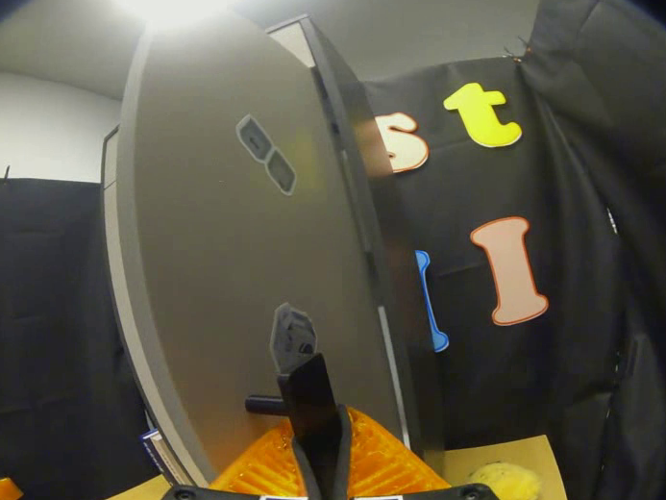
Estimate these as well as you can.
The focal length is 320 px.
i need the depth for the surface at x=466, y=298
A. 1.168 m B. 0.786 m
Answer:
B
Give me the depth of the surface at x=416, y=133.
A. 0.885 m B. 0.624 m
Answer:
A
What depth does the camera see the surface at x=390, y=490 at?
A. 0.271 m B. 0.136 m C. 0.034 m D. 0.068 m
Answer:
D
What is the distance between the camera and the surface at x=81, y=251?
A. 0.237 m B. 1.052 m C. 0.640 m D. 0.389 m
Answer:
B
